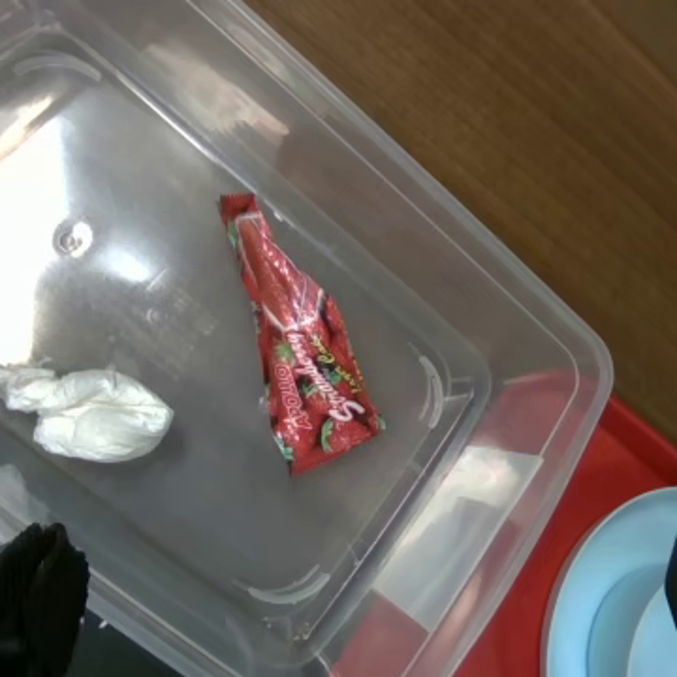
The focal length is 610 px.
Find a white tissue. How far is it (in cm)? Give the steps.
Location: (102, 416)
Opposite edges: (62, 453), (67, 374)
Span in pixels = sqrt((67 - 62)^2 + (453 - 374)^2) = 79 px
Actual span ≈ 3.2 cm
Depth = focal length * actual span / span in pixels = 610 * 3.2 / 79 = 24.7 cm
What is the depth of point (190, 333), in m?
0.294
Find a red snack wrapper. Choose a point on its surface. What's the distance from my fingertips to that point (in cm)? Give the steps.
Where the fingertips would meet: at (372, 556), depth ≈ 9.5 cm
Red snack wrapper: at (324, 414), depth ≈ 29.6 cm
Ahead = object depth - fingertip depth = 29.6 - 9.5 = 20.1 cm
Right of the fingertips ≈ -2.5 cm
Down from the fingertips ≈ 0.2 cm
Total distance = sqrt(ahead^2 + right^2 + down^2) = sqrt(20.1^2 + (-2.5)^2 + 0.2^2) = 20.3 cm
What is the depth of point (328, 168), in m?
0.275
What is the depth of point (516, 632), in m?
0.323
